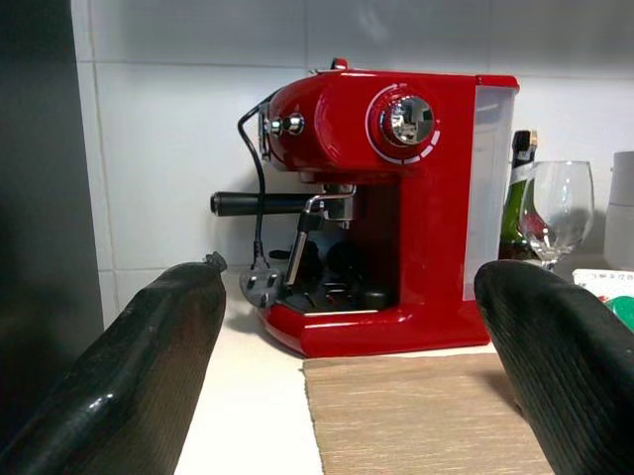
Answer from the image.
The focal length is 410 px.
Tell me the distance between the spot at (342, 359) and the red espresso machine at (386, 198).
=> about 15.8 centimeters
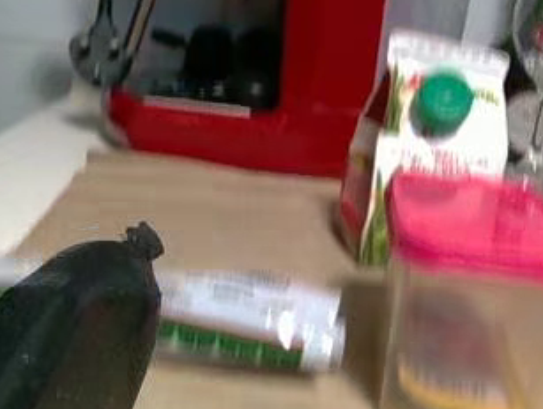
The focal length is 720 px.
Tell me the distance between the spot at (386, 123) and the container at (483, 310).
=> about 15.4 centimeters
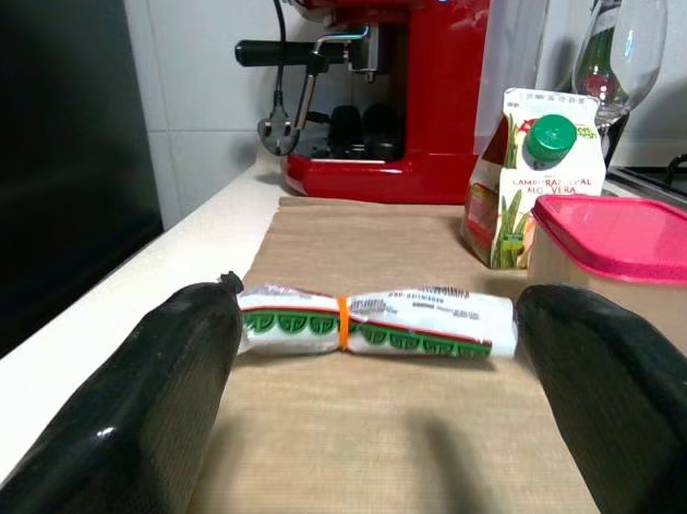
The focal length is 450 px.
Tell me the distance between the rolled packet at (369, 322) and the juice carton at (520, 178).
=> about 15.1 centimeters
